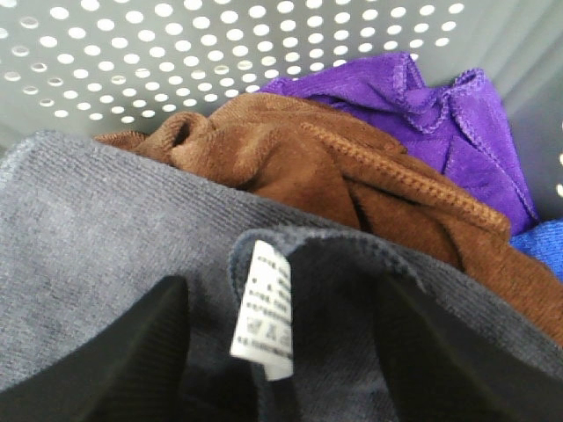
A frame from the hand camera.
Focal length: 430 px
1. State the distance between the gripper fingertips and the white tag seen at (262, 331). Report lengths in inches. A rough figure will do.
1
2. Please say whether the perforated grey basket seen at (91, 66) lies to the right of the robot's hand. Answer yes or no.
no
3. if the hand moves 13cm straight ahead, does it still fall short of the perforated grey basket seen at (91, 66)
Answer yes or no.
no
